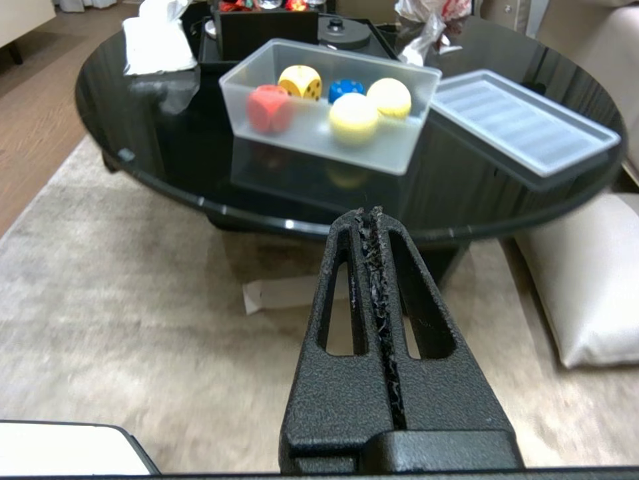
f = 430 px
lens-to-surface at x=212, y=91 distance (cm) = 67.5
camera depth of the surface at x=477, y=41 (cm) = 89.7
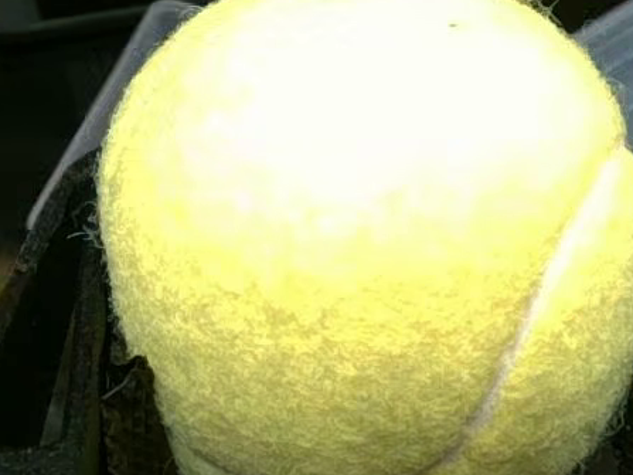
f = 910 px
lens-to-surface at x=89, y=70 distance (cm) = 60.6
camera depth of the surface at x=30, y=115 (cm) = 58.8
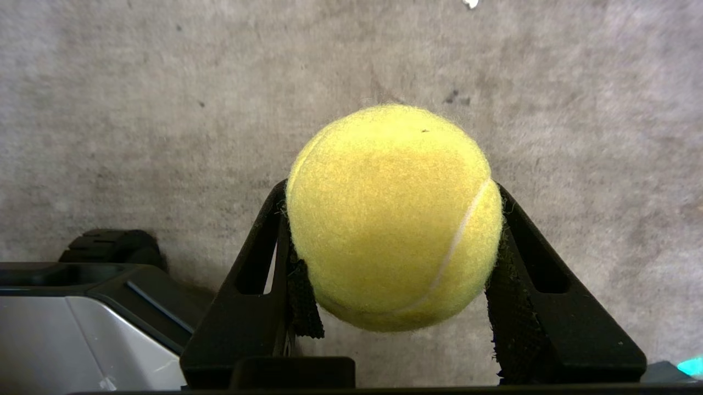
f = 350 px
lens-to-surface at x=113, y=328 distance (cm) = 28.1
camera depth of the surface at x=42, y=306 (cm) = 28.4
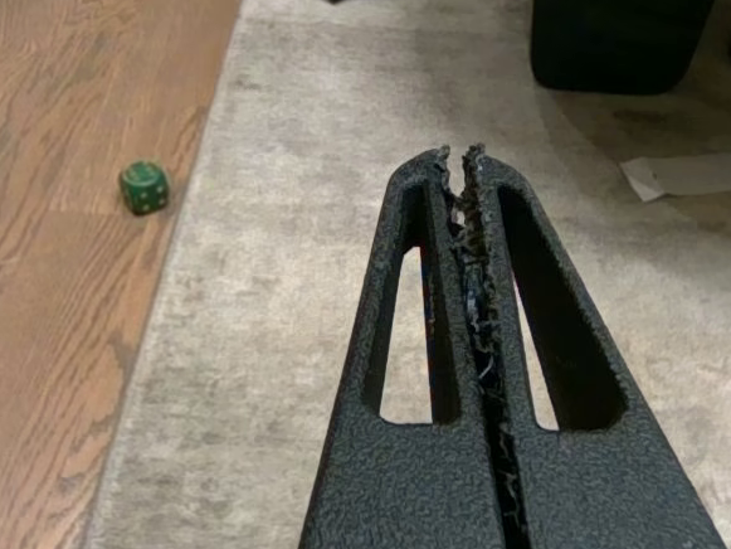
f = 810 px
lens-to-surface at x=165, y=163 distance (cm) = 107.4
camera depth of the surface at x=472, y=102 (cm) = 120.1
